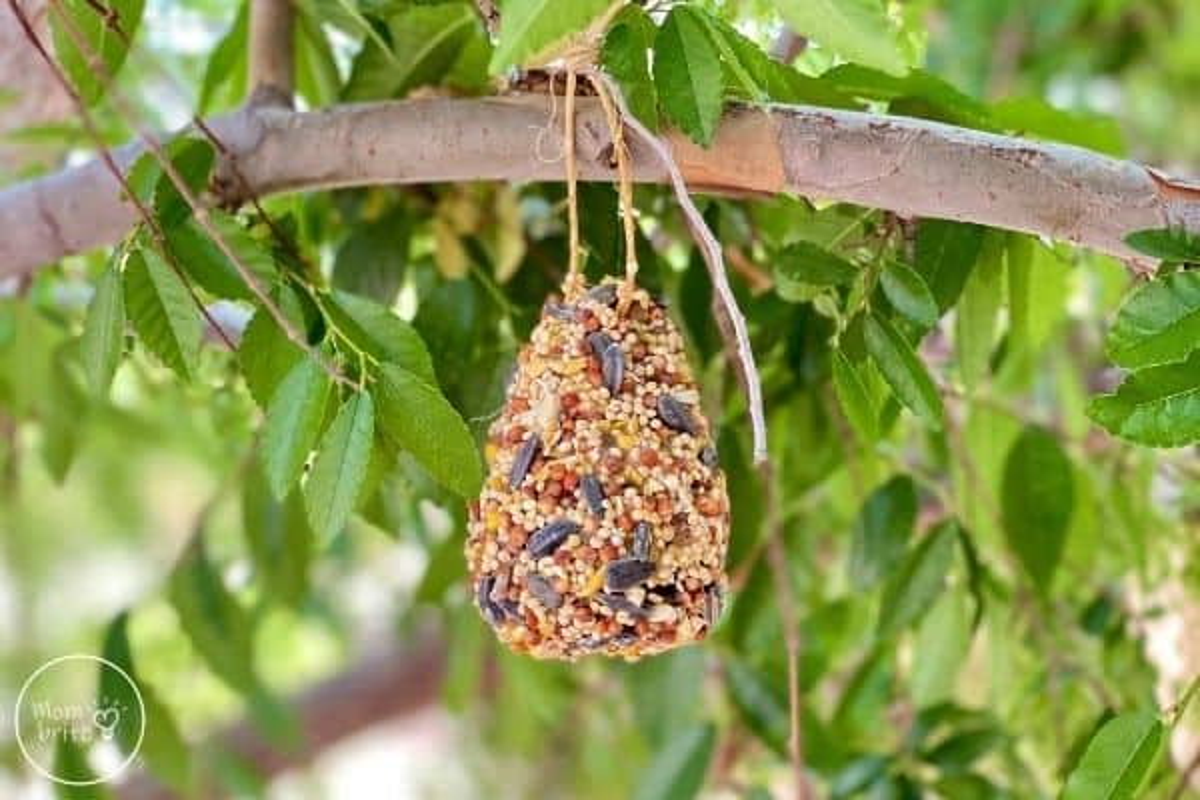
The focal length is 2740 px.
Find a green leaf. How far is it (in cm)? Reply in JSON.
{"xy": [157, 715], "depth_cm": 80.0}
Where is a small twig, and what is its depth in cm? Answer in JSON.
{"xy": [713, 271], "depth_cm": 58.5}
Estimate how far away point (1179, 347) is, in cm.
57.2
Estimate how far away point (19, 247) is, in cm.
68.4
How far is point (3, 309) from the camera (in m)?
0.796
